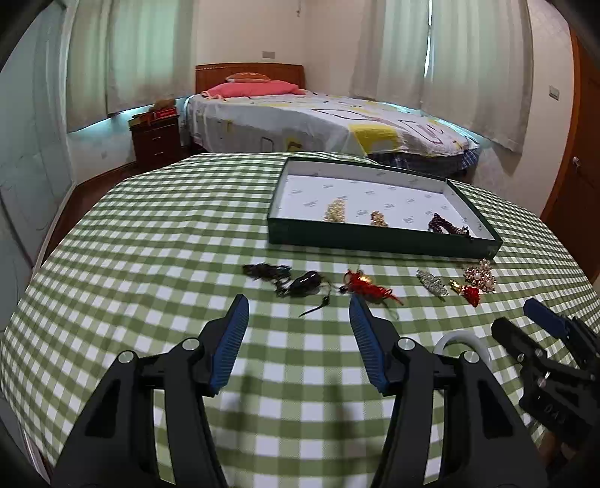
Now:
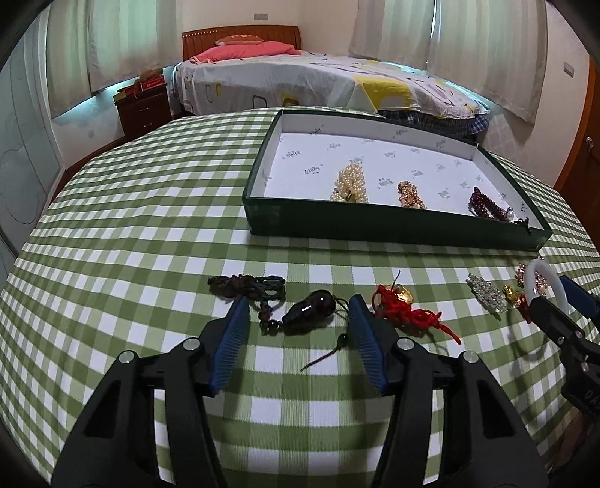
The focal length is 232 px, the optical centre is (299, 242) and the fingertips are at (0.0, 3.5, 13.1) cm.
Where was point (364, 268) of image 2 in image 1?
[341, 264]
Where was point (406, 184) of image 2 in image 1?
[376, 213]
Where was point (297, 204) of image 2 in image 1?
[301, 223]
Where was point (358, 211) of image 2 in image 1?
[341, 228]
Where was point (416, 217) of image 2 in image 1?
[381, 232]
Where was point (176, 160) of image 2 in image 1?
[207, 190]
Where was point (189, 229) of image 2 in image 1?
[225, 238]
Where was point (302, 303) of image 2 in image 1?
[301, 278]
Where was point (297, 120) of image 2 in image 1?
[301, 165]
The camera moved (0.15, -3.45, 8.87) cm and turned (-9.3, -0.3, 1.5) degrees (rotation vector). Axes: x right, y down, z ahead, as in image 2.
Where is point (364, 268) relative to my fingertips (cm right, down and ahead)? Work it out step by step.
Same point in image 1: (341, 264)
Lens distortion: small
Without the rotation = (341, 264) rotated by (9.3, 0.3, -1.5) degrees = (342, 225)
Disparity in y = 225 − 268 = -43 px
Pixels from centre = 225 − 242 = -17 px
Depth = (focal length × move down − pixels from centre × move ahead) ÷ disparity = (232 × (-3.45) − (-17) × 8.87) ÷ (-43) = (-800.4 − (-150.79)) ÷ (-43) = -649.61 ÷ (-43) = 15.1 cm
Right of the camera = (x − centre x) × depth ÷ focal length = (364 − 299) × 15.1 ÷ 232 = 4.2 cm
Down from the camera = (y − centre y) × depth ÷ focal length = (268 − 242) × 15.1 ÷ 232 = 1.7 cm
From the fingertips = (right, down, depth) − fingertips = (4.2, 1.7, 15.1) − (0.0, 3.5, 13.1) = (4.2, -1.8, 2.0) cm
Between the fingers? no
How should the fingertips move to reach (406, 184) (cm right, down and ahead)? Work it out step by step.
Same point in image 1: (376, 213)
Lens distortion: too large to triangulate
Estimated depth ≈ 20.5 cm
Right of the camera ≈ 10.5 cm
Down from the camera ≈ -5.8 cm
From the fingertips = (right, down, depth) − fingertips = (10.5, -5.8, 20.5) − (0.0, 3.5, 13.1) = (10.5, -9.3, 7.4) cm
Between the fingers? no
